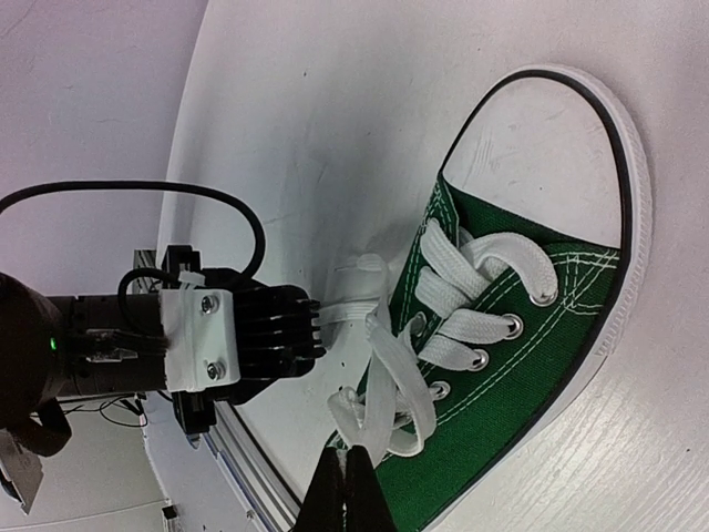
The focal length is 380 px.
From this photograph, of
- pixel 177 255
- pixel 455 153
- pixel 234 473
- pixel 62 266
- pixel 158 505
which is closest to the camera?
pixel 455 153

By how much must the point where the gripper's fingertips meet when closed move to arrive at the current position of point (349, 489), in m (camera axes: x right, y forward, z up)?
(-0.002, -0.021, 0.004)

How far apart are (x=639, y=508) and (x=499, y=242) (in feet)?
0.436

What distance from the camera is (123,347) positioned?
0.167m

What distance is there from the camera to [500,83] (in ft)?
0.382

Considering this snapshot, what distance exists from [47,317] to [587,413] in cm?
21.5

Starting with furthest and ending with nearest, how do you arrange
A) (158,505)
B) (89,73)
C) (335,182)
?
1. (158,505)
2. (89,73)
3. (335,182)

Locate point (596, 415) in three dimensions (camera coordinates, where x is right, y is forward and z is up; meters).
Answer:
(0.103, 0.126, -0.061)

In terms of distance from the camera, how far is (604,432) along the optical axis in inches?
4.81

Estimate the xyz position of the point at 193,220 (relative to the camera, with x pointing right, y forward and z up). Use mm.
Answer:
(-191, 450, 58)

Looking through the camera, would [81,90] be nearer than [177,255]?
No

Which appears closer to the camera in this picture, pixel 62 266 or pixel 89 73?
pixel 89 73

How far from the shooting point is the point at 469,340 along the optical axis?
0.119 m

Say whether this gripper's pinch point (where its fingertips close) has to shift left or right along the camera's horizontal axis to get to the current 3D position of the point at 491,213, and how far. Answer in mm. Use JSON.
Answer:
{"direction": "right", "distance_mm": 46}

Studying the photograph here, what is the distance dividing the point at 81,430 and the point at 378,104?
1.541 m

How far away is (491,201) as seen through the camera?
119mm

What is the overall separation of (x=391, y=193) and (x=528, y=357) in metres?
0.121

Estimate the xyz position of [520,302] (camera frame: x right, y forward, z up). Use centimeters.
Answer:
(5.7, 11.5, -1.1)

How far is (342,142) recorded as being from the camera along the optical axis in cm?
23.8

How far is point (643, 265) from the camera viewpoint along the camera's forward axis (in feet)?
0.326

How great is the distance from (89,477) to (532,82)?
1858 mm

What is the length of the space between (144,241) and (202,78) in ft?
1.000

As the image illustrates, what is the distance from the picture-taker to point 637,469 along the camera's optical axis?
10.9cm

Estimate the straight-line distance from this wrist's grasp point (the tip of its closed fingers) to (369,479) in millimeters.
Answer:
20

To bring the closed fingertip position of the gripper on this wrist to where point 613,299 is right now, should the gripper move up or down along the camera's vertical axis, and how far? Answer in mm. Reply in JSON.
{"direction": "up", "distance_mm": 41}

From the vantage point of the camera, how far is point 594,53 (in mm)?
119

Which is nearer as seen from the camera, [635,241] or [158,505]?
[635,241]
